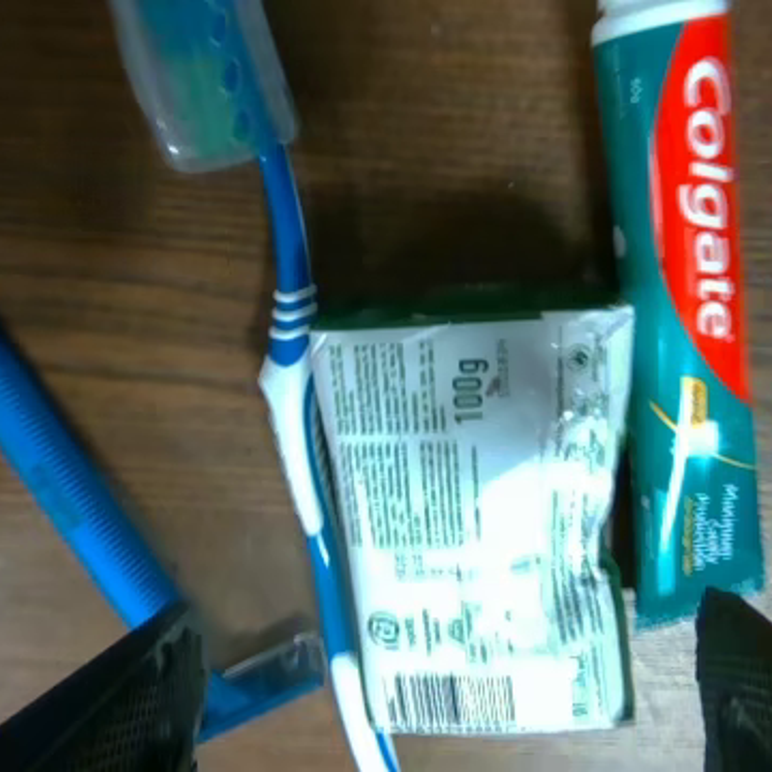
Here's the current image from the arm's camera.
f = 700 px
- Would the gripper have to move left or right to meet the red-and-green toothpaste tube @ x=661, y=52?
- Easy: right.
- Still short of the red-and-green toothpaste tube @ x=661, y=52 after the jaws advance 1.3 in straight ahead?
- Yes
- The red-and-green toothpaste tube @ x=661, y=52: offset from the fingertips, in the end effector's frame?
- Move the gripper 1.5 in right, 2.9 in up and 2.0 in forward.
